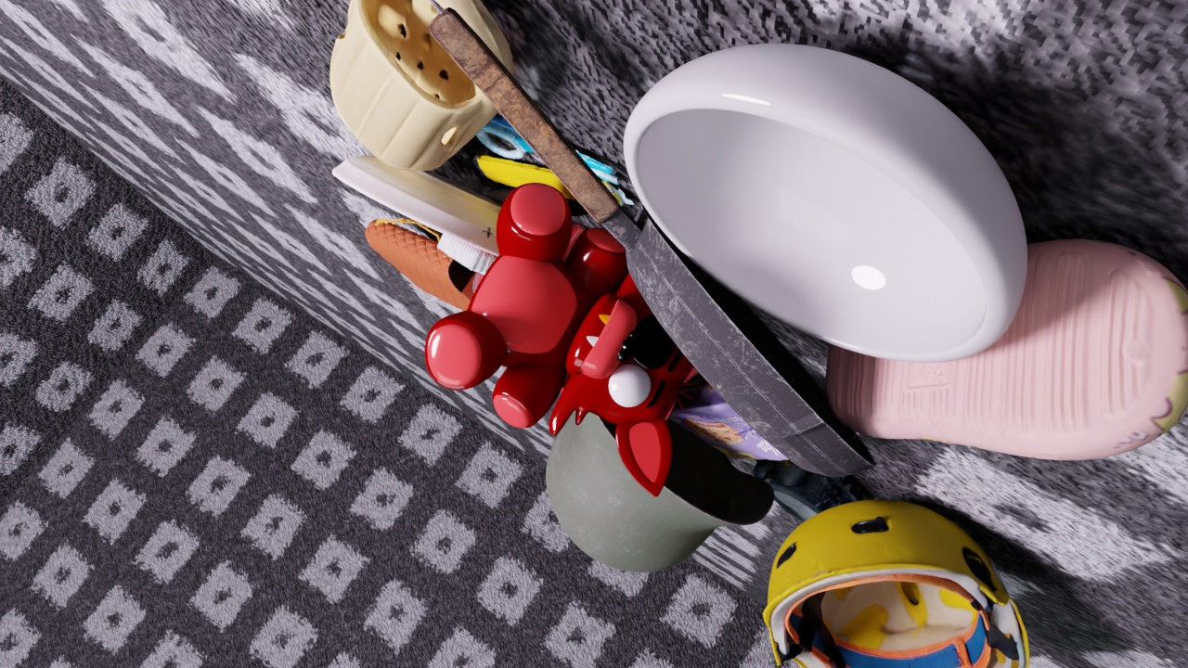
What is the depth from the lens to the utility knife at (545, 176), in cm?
62.1
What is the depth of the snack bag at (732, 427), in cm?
73.5
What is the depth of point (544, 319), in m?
0.546
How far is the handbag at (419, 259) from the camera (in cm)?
92.9
